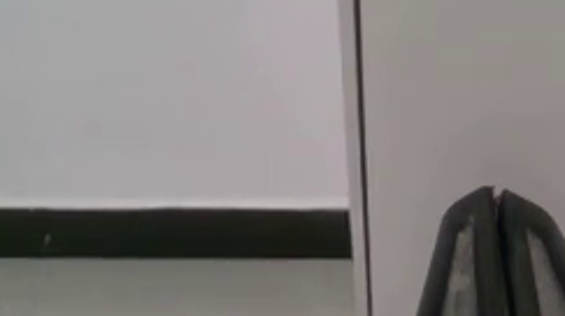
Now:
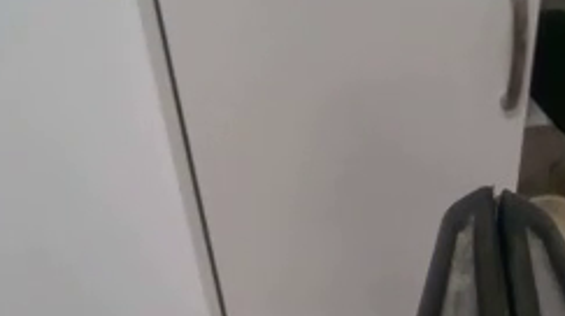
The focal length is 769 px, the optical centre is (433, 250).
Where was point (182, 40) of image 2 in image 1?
out of view
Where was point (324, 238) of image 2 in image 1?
out of view
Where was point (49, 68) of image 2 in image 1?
out of view
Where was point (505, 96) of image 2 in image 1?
out of view
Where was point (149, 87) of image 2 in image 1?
out of view
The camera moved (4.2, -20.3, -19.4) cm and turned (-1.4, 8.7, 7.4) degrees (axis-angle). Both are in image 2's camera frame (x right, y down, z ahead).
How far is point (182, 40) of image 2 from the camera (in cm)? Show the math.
Same point in image 1: out of view, so can't triangulate
Estimated depth: about 45.1 cm
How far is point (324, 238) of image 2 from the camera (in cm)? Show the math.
Same point in image 1: out of view, so can't triangulate
Estimated depth: about 58.1 cm
